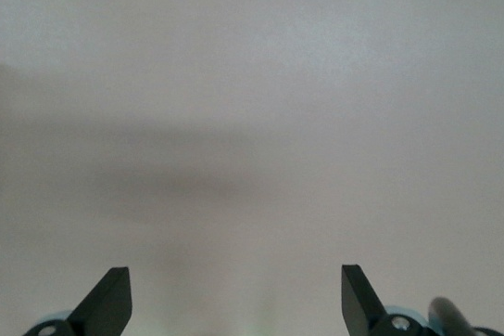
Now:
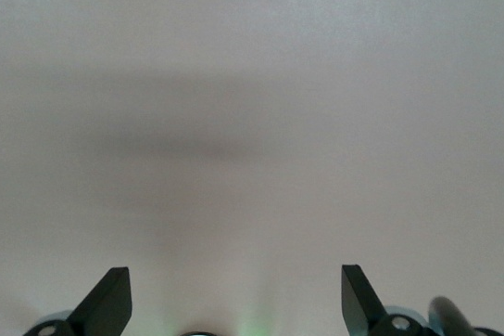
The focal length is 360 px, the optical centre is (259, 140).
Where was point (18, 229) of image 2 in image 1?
[31, 242]
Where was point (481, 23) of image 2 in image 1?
[453, 52]
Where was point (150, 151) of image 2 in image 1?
[160, 167]
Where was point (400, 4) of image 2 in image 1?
[383, 35]
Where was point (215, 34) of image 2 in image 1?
[222, 61]
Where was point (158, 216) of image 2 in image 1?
[165, 229]
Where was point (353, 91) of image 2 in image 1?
[344, 111]
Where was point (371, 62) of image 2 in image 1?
[359, 86]
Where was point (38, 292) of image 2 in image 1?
[45, 307]
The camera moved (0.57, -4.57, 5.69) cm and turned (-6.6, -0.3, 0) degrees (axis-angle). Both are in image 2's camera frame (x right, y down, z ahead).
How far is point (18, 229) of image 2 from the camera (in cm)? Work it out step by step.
In image 1: (31, 242)
Lens distortion: small
With the camera's turn undone = (31, 242) rotated by (6.6, 0.3, 0) degrees = (39, 198)
Disparity in y = 198 − 229 = -31 px
Pixels from centre = 198 − 140 = 58 px
Depth = (focal length × move down − pixels from centre × move ahead) / disparity = (360 × (-4.57) − 58 × 5.69) / (-31) = (-1645.2 − 330.02) / (-31) = -1975.22 / (-31) = 63.7 cm
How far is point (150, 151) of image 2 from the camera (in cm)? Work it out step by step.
In image 1: (160, 167)
Lens distortion: small
With the camera's turn undone = (160, 167) rotated by (6.6, 0.3, 0) degrees = (162, 125)
Disparity in y = 125 − 151 = -26 px
Pixels from centre = 125 − 140 = -15 px
Depth = (focal length × move down − pixels from centre × move ahead) / disparity = (360 × (-4.57) − (-15) × 5.69) / (-26) = (-1645.2 − (-85.35)) / (-26) = -1559.85 / (-26) = 60.0 cm
